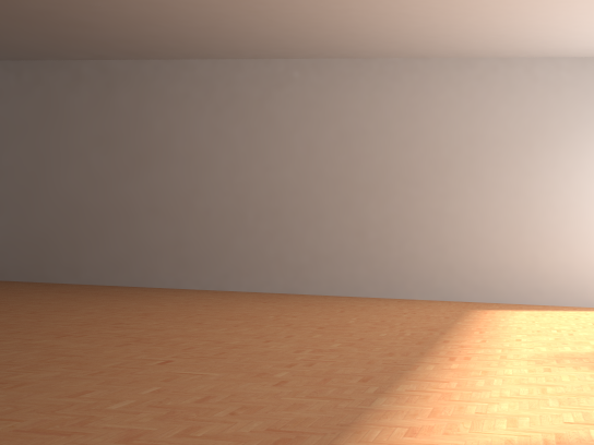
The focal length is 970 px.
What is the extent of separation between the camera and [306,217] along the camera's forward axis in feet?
53.7

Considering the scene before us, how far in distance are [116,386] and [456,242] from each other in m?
11.4

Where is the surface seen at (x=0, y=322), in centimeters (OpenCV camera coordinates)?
(-263, 89, 867)

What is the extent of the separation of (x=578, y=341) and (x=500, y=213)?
23.3 ft

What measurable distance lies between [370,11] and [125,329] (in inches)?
258

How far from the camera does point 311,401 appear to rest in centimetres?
469

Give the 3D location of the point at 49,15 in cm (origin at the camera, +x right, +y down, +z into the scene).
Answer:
(-357, -299, 1410)

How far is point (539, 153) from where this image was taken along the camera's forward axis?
50.9 ft

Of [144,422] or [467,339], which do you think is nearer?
[144,422]

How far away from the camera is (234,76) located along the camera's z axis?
16.7 metres

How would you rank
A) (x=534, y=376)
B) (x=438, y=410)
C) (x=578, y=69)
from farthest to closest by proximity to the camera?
(x=578, y=69) > (x=534, y=376) > (x=438, y=410)

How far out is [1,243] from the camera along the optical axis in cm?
1764

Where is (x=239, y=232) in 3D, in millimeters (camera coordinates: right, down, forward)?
(-979, 179, 16611)

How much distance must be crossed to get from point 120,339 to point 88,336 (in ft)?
1.08

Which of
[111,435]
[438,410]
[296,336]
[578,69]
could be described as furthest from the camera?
[578,69]

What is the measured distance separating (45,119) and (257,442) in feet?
48.5

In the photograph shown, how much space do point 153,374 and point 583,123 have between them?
1151 cm

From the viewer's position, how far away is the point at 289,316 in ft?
35.0

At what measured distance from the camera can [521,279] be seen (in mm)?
15502

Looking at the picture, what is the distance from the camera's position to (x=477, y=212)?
51.5ft

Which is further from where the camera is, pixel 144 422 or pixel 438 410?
pixel 438 410

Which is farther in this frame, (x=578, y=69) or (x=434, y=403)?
(x=578, y=69)

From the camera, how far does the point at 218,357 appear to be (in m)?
6.48
